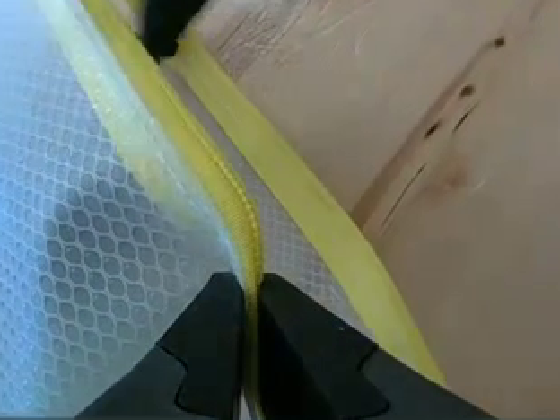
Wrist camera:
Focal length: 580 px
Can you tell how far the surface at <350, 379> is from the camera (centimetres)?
I'd estimate 6.8 cm.
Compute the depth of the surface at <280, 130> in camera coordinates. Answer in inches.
About 9.6 in.
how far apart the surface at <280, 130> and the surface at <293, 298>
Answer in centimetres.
About 15.7 cm apart.
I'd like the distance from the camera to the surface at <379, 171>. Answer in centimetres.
22.2 cm from the camera.
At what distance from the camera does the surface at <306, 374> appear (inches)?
Looks like 2.8 in.
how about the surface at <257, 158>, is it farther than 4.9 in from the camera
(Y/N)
Y.
